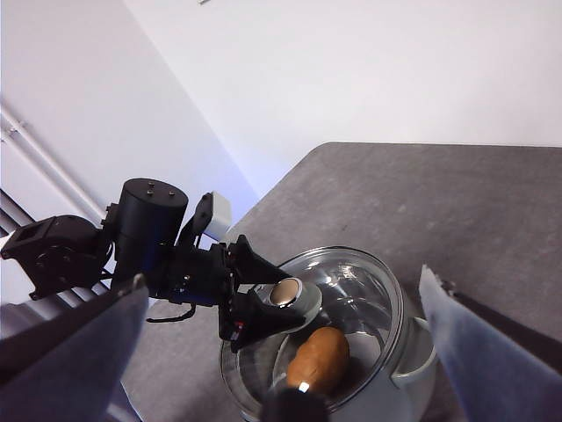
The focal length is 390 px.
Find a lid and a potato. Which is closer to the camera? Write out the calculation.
Lid: pixel (362, 296), depth ~ 53.6 cm
Potato: pixel (319, 365), depth ~ 46.8 cm
Compare the depths: 46.8 < 53.6
Closer: potato
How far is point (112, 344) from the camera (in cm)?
10.4
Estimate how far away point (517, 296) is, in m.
0.518
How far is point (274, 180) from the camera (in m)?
1.570
